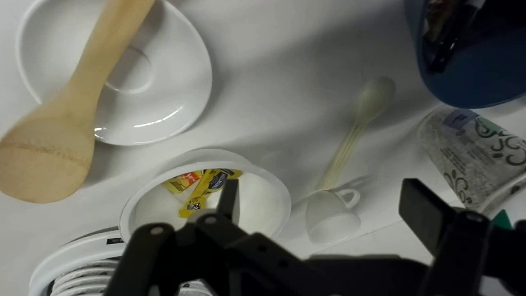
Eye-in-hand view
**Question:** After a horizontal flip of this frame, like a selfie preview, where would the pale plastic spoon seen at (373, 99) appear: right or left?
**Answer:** Left.

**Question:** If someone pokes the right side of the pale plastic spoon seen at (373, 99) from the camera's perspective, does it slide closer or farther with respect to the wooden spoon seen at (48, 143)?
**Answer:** Closer.

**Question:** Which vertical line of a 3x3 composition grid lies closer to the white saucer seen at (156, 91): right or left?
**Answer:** Left.

